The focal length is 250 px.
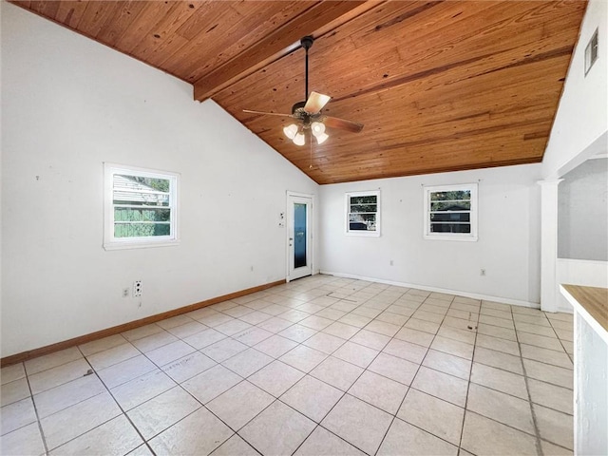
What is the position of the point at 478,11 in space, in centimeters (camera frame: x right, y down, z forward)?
(156, -194, 221)

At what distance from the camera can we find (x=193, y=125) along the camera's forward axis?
396cm

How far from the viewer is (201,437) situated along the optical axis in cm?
167

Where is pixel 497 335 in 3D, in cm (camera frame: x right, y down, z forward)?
(245, 136, 312)

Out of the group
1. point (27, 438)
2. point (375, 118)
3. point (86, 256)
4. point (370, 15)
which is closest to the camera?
point (27, 438)

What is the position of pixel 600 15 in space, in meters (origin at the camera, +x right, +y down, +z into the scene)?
(2.18, -1.56, 1.81)

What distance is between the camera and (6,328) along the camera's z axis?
2.46 m

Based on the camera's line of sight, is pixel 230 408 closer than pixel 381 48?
Yes

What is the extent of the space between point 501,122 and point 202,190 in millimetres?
4547

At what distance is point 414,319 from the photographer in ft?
12.0

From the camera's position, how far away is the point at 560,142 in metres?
2.93

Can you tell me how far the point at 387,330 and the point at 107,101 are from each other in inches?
183

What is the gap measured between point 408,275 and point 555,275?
2247 millimetres

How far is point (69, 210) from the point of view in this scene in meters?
2.83

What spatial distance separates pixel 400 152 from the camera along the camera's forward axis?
177 inches

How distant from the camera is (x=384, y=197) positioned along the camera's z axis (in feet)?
18.7

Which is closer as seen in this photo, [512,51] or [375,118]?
[512,51]

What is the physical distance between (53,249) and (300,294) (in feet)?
11.9

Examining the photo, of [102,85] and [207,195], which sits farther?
[207,195]

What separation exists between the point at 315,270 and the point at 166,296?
12.7ft

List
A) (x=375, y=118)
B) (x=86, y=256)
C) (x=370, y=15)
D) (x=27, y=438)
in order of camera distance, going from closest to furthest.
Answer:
(x=27, y=438)
(x=370, y=15)
(x=86, y=256)
(x=375, y=118)

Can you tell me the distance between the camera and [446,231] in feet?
16.4

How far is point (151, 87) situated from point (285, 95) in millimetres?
1883
